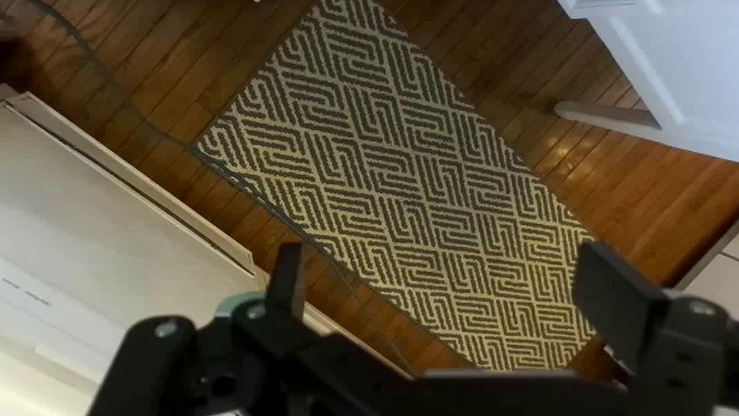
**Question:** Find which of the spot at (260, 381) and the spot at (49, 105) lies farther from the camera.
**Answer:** the spot at (49, 105)

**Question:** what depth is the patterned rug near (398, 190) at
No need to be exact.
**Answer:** 148cm

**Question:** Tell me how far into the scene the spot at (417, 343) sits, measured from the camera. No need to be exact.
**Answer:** 167cm

